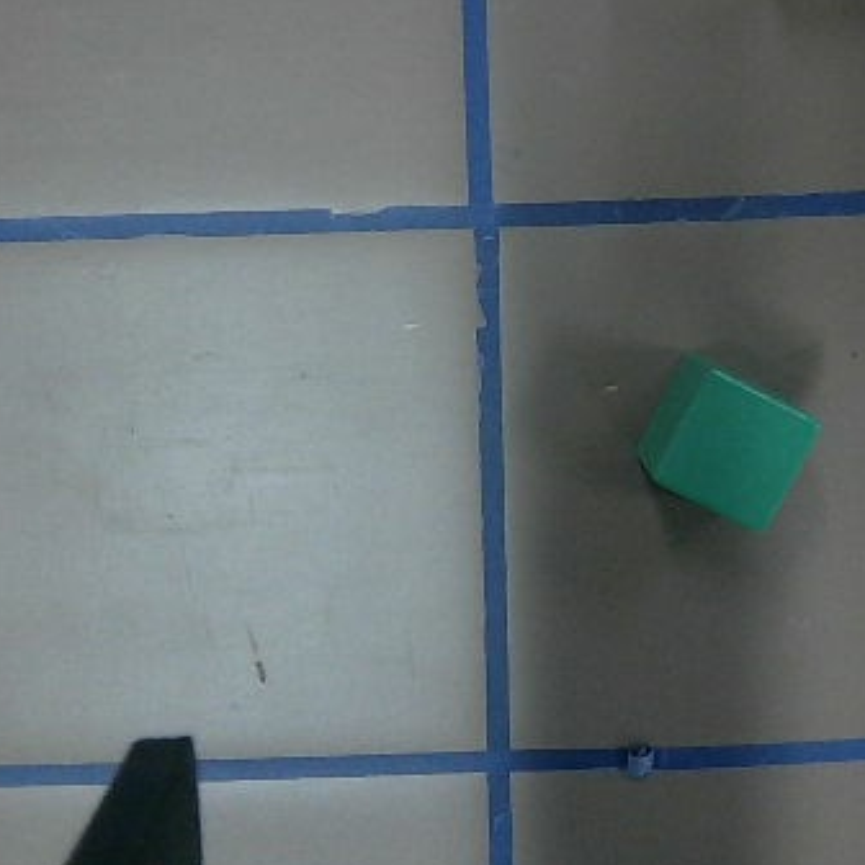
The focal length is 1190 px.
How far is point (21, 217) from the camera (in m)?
0.491
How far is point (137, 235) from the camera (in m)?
0.492
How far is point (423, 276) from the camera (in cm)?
49.5
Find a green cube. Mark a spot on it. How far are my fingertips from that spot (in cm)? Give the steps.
Where the fingertips would meet: at (552, 757), depth ≈ 16.0 cm
Green cube: at (724, 446), depth ≈ 45.2 cm
Ahead = object depth - fingertip depth = 45.2 - 16.0 = 29.2 cm
Right of the fingertips ≈ 8.8 cm
Down from the fingertips ≈ -1.3 cm
Total distance = sqrt(ahead^2 + right^2 + down^2) = sqrt(29.2^2 + 8.8^2 + (-1.3)^2) = 30.5 cm
